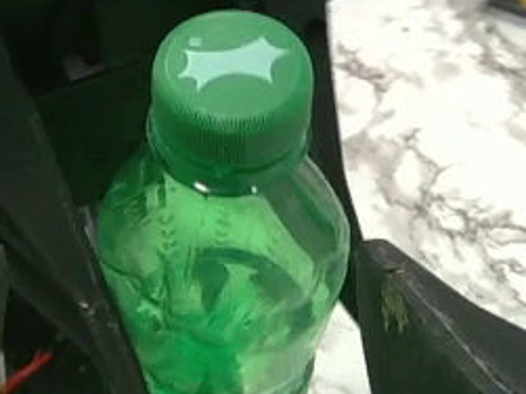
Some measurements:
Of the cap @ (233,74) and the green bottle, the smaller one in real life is the cap.
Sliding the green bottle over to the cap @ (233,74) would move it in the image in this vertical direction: up.
